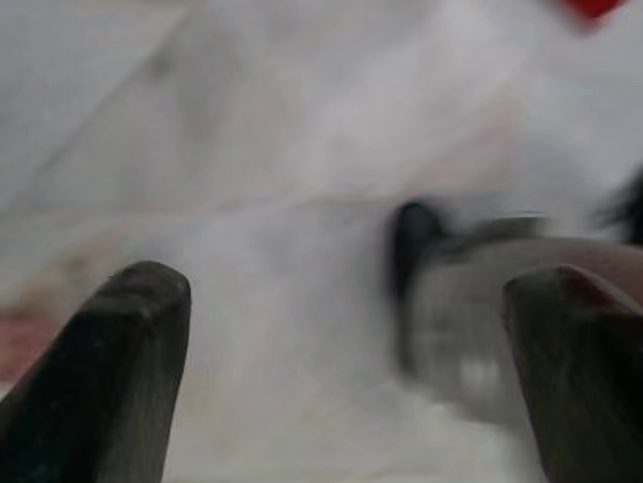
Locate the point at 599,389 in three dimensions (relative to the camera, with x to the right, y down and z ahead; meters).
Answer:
(0.033, 0.018, 0.071)

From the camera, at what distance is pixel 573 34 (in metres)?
0.582

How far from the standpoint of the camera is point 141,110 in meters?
0.597

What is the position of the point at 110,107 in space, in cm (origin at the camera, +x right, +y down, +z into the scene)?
(-21.3, -13.5, 59.8)

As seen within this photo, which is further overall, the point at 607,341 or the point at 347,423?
the point at 347,423

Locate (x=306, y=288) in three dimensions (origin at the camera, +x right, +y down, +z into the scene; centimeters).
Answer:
(-1.6, 4.9, 61.1)

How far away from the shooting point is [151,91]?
1.951 feet

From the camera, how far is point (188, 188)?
601mm

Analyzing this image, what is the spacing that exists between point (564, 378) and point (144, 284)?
60 mm

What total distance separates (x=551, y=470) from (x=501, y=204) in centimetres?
53.7

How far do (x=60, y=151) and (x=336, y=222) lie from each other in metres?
0.296

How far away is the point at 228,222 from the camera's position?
1.981 feet

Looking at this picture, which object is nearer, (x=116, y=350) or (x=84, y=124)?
(x=116, y=350)

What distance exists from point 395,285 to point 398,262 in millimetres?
26

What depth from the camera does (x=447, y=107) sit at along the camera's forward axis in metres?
0.591

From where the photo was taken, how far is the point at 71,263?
624mm

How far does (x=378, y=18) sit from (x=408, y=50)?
4.3cm

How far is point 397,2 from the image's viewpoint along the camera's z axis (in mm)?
581

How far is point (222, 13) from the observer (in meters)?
0.587

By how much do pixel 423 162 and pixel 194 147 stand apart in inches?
9.06

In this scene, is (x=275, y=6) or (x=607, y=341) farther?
(x=275, y=6)
